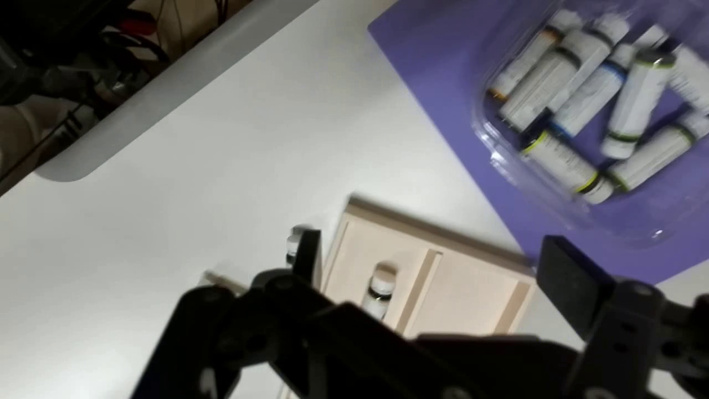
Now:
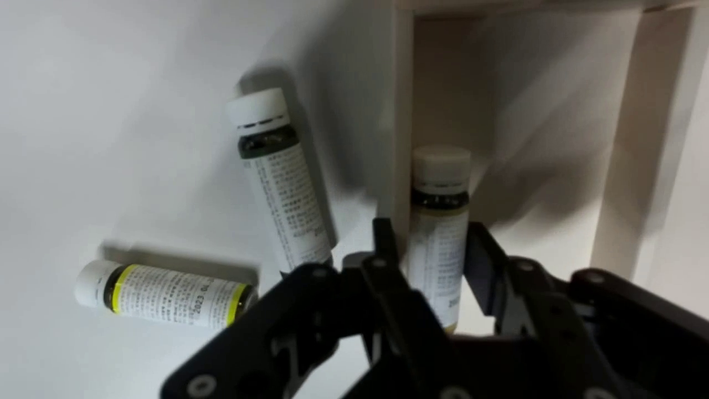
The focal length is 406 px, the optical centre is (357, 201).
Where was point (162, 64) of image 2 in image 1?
[263, 211]
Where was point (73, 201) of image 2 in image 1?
[200, 250]
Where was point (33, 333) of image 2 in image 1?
[151, 301]
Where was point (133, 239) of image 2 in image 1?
[221, 274]
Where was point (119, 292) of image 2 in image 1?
hidden
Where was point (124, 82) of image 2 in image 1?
[244, 213]
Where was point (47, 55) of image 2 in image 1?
[215, 193]
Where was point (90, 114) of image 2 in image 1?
[224, 219]
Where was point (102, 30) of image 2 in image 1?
[243, 192]
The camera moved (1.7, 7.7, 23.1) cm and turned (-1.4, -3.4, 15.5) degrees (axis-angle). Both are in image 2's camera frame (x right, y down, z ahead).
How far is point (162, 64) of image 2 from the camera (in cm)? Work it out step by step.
In image 1: (263, 211)
Lens distortion: small
Corrected for the turn = (263, 211) rotated by (1.4, 3.4, -15.5) degrees = (293, 222)
Parallax in y = 222 - 64 = 158 px
Pixels from centre = 222 - 201 = 21 px
Depth = (focal length * move down - pixels from centre * move ahead) / parallax = (406 * 7.7 - 21 * 23.1) / 158 = (3126.2 - 485.1) / 158 = 2641.1 / 158 = 16.7 cm
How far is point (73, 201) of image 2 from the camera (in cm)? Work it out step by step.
In image 1: (200, 250)
Lens distortion: small
Corrected for the turn = (200, 250) rotated by (1.4, 3.4, -15.5) degrees = (244, 275)
Parallax in x = 244 - 73 = 171 px
Pixels from centre = 244 - 357 = -113 px
Depth = (focal length * move right - pixels from centre * move ahead) / parallax = (406 * 1.7 - (-113) * 23.1) / 171 = (690.2 - (-2610.3)) / 171 = 3300.5 / 171 = 19.3 cm
